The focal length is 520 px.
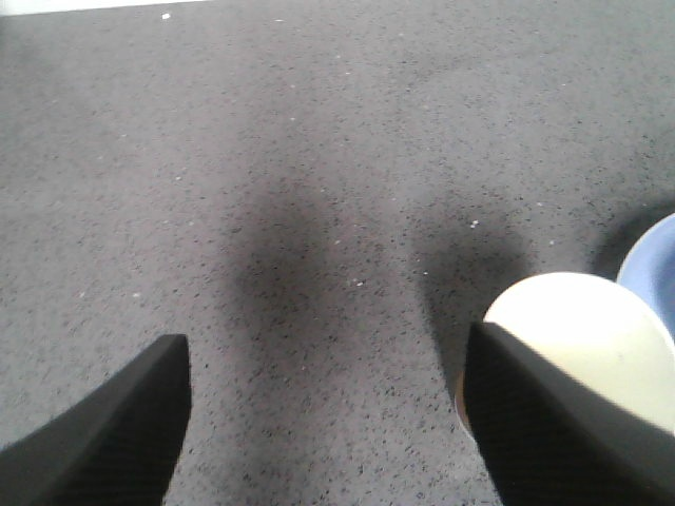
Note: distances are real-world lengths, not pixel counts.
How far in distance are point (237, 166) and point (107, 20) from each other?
224 millimetres

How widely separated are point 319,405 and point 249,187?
18.2cm

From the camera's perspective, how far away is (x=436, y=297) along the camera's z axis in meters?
0.380

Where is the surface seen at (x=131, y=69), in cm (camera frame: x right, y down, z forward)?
(-18.3, -15.1, 48.8)

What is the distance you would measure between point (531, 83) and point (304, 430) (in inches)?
13.79

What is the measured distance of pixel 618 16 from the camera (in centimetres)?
49.9

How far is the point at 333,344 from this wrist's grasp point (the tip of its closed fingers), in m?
0.252

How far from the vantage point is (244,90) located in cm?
47.4

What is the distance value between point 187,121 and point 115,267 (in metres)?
0.144

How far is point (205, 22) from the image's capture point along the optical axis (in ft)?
1.682

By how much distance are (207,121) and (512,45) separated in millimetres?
289

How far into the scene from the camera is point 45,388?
0.359 meters

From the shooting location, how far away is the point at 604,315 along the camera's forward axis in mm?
254

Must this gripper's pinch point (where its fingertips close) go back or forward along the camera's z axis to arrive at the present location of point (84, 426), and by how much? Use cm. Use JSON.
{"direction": "back", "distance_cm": 4.4}

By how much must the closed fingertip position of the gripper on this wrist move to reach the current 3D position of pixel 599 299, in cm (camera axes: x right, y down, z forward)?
(13.0, 0.3, 12.9)

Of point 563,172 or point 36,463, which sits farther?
point 563,172

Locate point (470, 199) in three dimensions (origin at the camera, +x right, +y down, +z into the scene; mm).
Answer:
(115, -24, 415)

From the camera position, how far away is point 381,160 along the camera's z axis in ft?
1.428

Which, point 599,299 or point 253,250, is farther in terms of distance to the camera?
point 253,250

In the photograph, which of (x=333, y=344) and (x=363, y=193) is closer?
(x=333, y=344)

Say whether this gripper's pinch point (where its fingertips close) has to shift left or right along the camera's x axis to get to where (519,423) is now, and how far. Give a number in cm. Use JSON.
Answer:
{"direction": "right", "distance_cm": 3.4}

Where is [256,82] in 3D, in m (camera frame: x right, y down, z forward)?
(-0.065, -0.135, 0.477)

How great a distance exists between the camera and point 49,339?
1.227 ft

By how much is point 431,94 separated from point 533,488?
1.360ft

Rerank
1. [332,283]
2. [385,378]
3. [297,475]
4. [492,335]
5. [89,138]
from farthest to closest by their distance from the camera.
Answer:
[89,138]
[332,283]
[385,378]
[297,475]
[492,335]

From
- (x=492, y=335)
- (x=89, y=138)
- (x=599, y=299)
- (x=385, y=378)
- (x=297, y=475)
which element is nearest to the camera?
(x=492, y=335)

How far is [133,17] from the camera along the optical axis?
517mm
